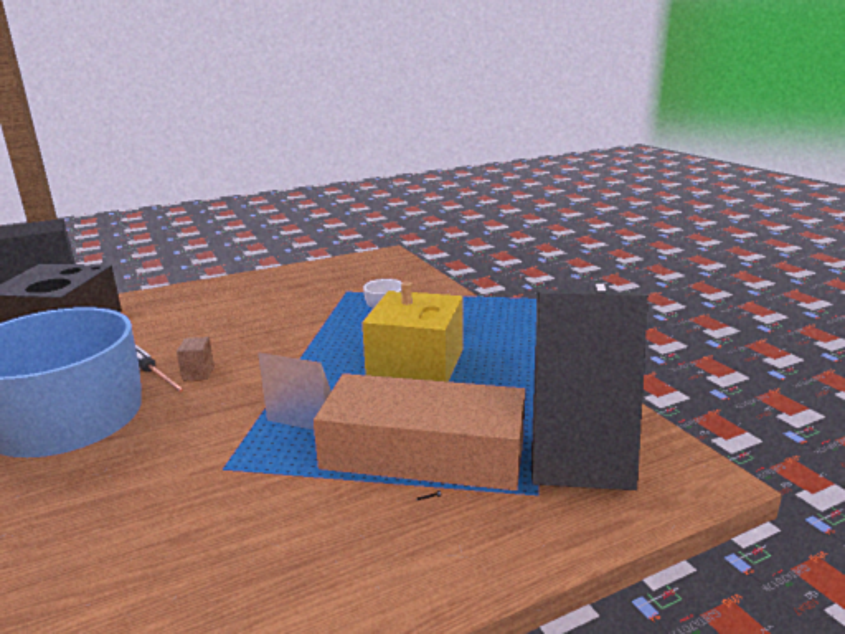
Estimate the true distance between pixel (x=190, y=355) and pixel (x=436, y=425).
0.334 m.
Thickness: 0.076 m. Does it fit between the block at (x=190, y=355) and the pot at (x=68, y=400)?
No.
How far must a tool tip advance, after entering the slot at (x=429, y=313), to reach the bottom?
0.006 m.
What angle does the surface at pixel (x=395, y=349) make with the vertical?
0°.
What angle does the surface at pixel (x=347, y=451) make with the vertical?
0°.
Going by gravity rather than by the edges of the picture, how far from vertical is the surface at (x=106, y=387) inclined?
2°.
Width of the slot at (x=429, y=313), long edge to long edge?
0.020 m.
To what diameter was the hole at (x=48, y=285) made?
0.054 m.
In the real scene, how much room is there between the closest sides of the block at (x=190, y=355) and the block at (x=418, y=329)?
0.183 m.
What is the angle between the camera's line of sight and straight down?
66°.
